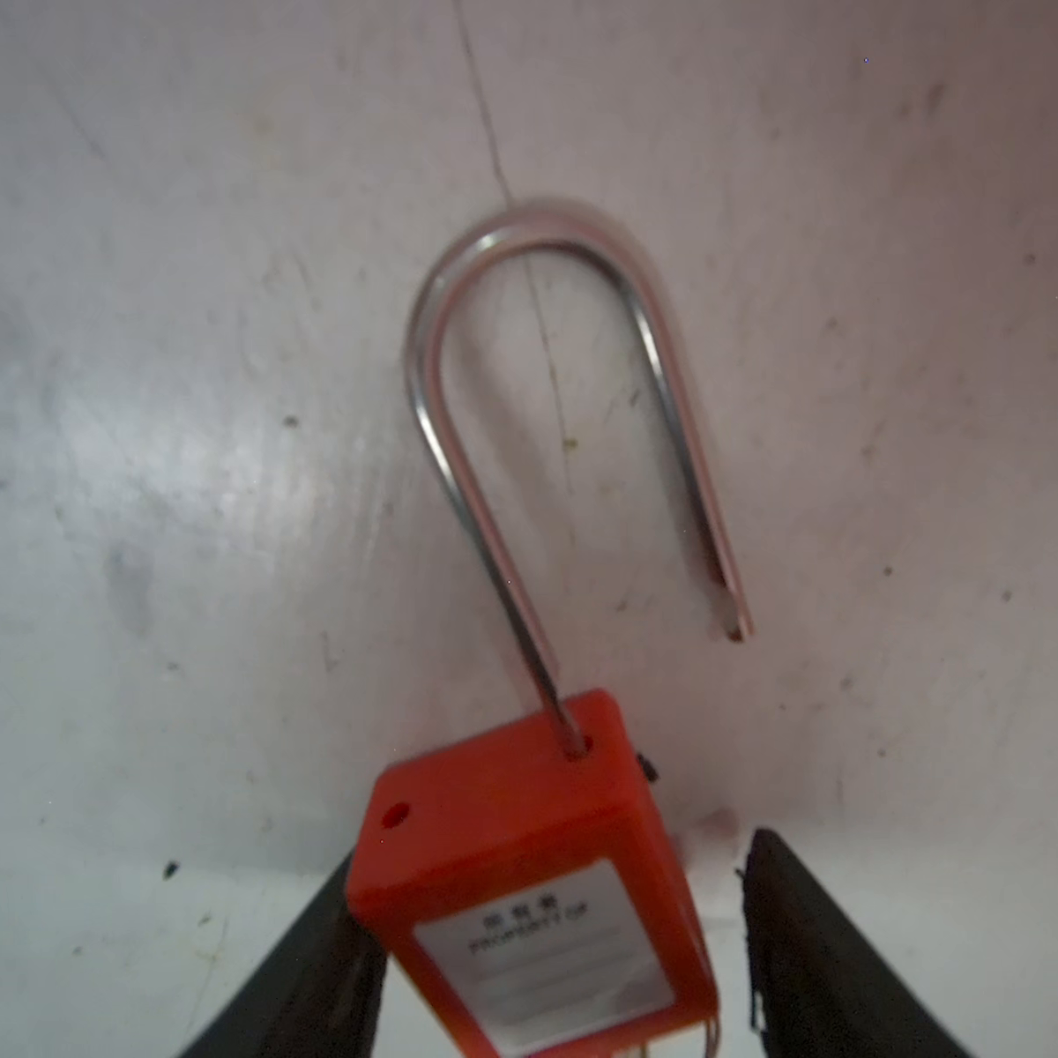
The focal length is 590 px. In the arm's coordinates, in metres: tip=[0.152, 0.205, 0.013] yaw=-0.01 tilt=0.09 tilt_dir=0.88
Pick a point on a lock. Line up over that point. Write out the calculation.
Lock: pixel (517, 890)
Where the gripper would land: (551, 864)
Gap right in the image ≈ -0.004 m
Gap up in the image ≈ 0.015 m (measured in the arm's xy plane; from this camera angle, the point appears below the landing spot)
Image right, in the arm's axes = (cos(yaw), sin(yaw)) = (cos(-0.01), sin(-0.01)) = (1.000, -0.010)
Image up, in the arm's axes = (-sin(yaw), cos(yaw)) = (0.010, 1.000)
Move = gap right * image right + gap up * image up = -0.004 * (1.000, -0.010) + 0.015 * (0.010, 1.000) = (-0.004, 0.015) m
Target = tip + move = (0.152, 0.205) + (-0.004, 0.015) = (0.148, 0.220) m
Distance to move = sqrt((-0.004)^2 + 0.015^2) = 0.016 m
Lined up to begin with (within 0.02 m)? 0.016 < 0.02, so yes
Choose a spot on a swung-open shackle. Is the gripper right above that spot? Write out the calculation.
Swung-open shackle: pixel (535, 226)
Where the gripper would land: (551, 864)
Gap right in the image ≈ -0.001 m
Gap up in the image ≈ 0.087 m
Image right, in the arm's axes = (cos(yaw), sin(yaw)) = (cos(-0.01), sin(-0.01)) = (1.000, -0.010)
Image up, in the arm's axes = (-sin(yaw), cos(yaw)) = (0.010, 1.000)
Move = gap right * image right + gap up * image up = -0.001 * (1.000, -0.010) + 0.087 * (0.010, 1.000) = (0.000, 0.087) m
Target = tip + move = (0.152, 0.205) + (0.000, 0.087) = (0.152, 0.292) m
Distance to move = sqrt(0.000^2 + 0.087^2) = 0.087 m
Lined up (within 0.02 m)? 0.087 >= 0.02, so no
